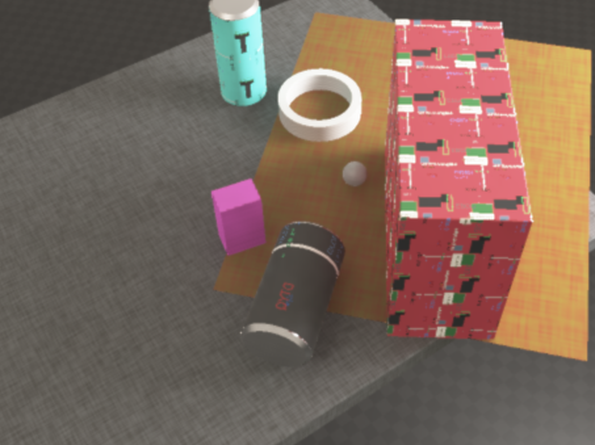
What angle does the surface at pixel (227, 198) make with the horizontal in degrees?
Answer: 0
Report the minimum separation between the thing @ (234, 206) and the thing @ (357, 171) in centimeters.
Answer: 10.5
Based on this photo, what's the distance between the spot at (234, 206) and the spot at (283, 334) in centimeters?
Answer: 13.9
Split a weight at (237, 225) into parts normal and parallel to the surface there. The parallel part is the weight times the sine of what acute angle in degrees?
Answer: 90
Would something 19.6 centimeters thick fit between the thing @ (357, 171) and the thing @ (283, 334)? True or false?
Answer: False.
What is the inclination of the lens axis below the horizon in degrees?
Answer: 53
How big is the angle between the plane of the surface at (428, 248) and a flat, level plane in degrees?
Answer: 90
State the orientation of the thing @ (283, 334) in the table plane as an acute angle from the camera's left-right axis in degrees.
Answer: 73
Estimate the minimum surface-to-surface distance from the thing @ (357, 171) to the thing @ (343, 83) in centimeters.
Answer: 5.3
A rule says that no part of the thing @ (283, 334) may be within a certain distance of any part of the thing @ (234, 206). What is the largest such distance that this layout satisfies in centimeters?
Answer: 2.3
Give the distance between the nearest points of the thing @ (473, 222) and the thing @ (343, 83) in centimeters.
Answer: 4.7
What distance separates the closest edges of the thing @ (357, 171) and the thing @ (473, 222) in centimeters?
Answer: 2.0
